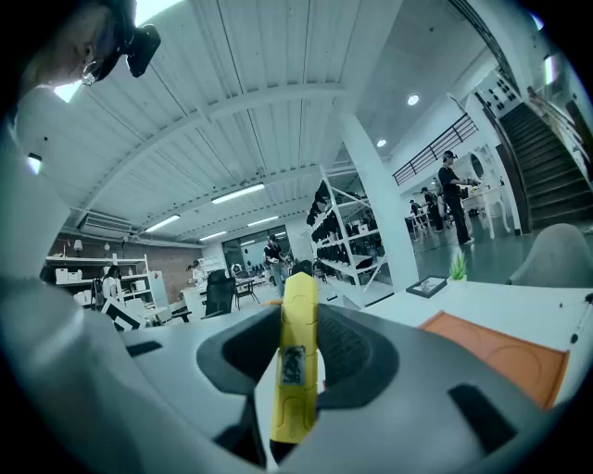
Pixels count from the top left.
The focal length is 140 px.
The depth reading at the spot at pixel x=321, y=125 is seven feet.
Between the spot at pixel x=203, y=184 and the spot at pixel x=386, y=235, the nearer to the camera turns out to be the spot at pixel x=386, y=235.
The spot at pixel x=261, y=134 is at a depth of six feet.
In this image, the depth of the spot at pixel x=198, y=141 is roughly five feet.
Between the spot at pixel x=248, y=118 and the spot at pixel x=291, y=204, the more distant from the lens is the spot at pixel x=291, y=204.
